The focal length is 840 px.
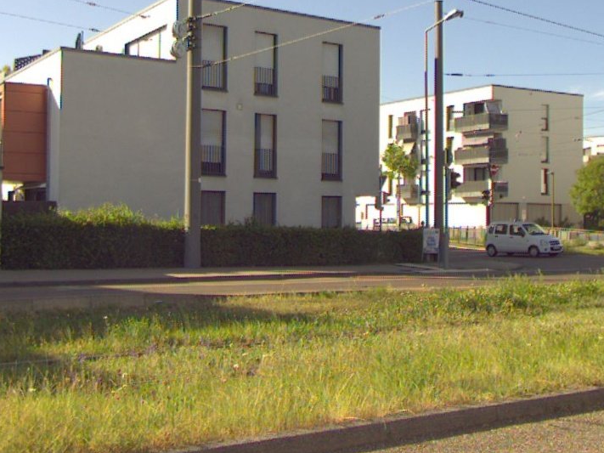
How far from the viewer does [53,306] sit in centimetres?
1247

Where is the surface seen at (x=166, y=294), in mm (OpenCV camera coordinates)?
(-2374, 1131, 14425)

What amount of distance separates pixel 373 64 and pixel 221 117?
7.78m

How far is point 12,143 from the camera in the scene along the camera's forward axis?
26.3 meters

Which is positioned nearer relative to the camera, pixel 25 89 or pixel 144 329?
pixel 144 329

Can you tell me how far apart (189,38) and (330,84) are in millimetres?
10200

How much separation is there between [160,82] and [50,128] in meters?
4.21

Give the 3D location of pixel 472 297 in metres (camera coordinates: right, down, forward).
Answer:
(2.67, 1.07, 13.77)

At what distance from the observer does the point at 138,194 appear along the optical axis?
27.8 meters

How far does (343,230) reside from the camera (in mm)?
28271

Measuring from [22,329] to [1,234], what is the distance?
12.3 meters

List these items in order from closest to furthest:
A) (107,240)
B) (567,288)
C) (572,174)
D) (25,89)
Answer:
(567,288)
(107,240)
(25,89)
(572,174)

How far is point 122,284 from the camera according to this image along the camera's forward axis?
54.4ft

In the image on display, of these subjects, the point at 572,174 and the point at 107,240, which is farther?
the point at 572,174

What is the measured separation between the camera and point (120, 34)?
32.5 meters

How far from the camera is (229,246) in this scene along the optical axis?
2562cm

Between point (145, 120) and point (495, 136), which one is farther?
point (495, 136)

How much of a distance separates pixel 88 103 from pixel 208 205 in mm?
5772

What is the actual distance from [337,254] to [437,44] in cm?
1090

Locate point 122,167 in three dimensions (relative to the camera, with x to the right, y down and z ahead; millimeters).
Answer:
(-6009, -1908, 27429)

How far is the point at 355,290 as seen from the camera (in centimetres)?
1615

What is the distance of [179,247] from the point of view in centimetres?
2456

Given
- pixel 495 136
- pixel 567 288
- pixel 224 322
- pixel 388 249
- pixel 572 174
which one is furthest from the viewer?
pixel 495 136
